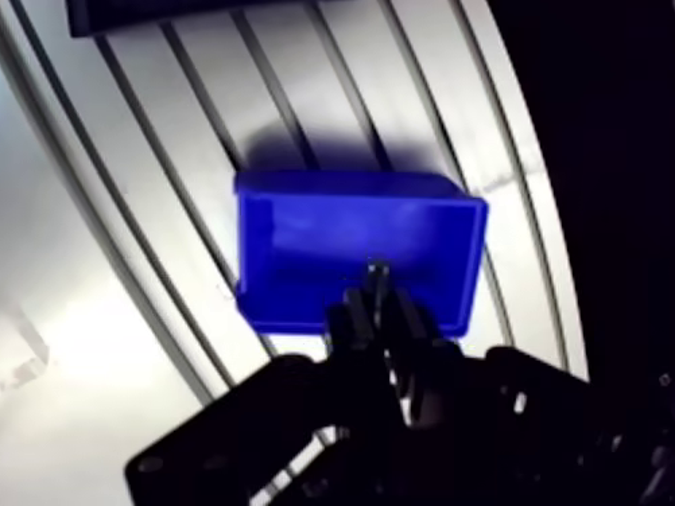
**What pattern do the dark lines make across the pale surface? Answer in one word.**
Stripes

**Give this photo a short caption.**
Gripper over a blue bin

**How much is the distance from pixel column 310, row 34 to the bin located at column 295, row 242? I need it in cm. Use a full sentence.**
distance from pixel column 310, row 34 to the bin located at column 295, row 242 is roughly 16.1 cm

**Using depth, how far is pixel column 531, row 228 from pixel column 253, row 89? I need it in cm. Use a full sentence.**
The distance of pixel column 531, row 228 from pixel column 253, row 89 is about 25.3 cm.

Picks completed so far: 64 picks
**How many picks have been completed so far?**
64 picks

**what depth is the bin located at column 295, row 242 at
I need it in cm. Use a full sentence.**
In camera coordinates, the bin located at column 295, row 242 has a depth of 40.5 cm.

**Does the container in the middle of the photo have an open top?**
Yes, its top is open and you can see inside.

